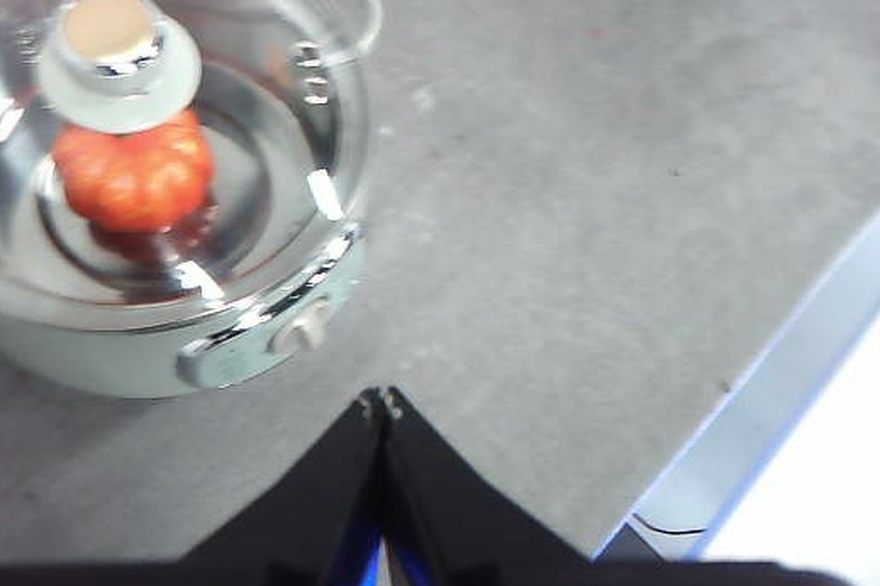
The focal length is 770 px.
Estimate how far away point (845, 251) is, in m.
0.57
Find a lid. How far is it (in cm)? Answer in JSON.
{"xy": [114, 126], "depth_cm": 34.9}
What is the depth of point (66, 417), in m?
0.46
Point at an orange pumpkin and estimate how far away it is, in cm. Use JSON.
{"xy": [133, 182], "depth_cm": 38.6}
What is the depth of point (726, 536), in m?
0.48
